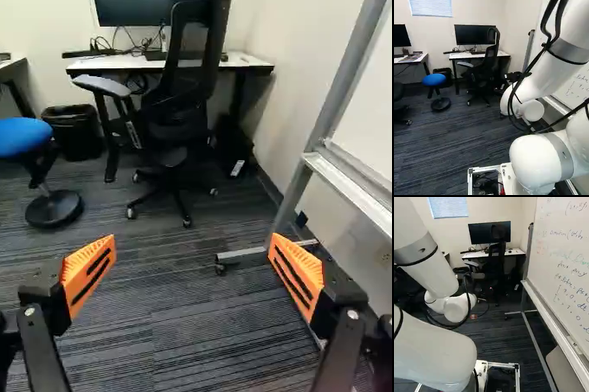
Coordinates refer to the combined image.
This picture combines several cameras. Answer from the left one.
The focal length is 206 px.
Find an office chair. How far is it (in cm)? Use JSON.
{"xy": [180, 106], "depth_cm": 90.7}
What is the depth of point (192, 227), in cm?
128.0
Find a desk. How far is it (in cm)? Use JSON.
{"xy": [155, 63], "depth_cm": 124.2}
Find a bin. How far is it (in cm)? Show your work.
Position in the image: (74, 132)
Edge pixels: (66, 106), (78, 161)
Size in pixels = sqrt((78 - 66)^2 + (161 - 106)^2) = 56 px
Actual size ≈ 45.1 cm
Depth = focal length * actual size / size in pixels = 206 * 45.1 / 56 = 165.9 cm
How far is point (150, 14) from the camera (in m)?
1.25
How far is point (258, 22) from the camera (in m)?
1.48
